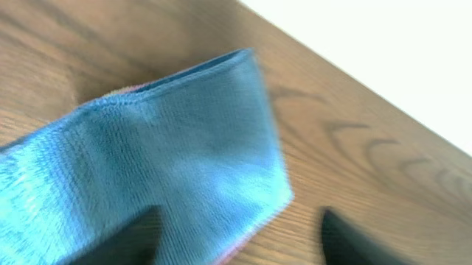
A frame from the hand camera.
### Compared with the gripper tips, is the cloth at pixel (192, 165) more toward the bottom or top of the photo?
Top.

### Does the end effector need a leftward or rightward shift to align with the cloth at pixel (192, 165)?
left

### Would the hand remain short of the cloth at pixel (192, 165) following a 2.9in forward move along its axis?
No.

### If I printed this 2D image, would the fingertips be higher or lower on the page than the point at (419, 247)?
Higher.

